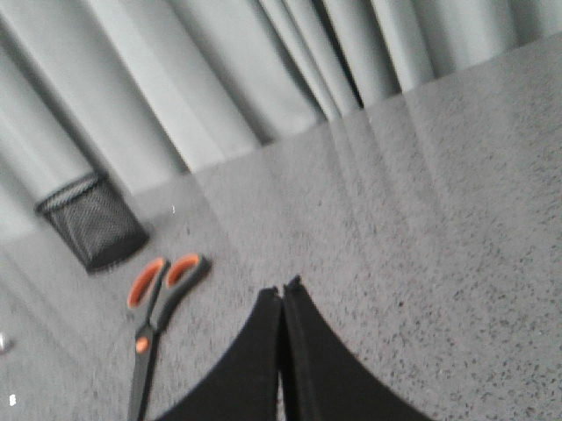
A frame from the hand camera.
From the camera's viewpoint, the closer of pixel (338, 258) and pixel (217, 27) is pixel (338, 258).
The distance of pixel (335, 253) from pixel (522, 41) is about 459 mm.
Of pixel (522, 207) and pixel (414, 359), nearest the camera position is pixel (414, 359).
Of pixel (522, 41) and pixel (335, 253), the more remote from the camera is pixel (522, 41).
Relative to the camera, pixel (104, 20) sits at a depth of 619 mm.
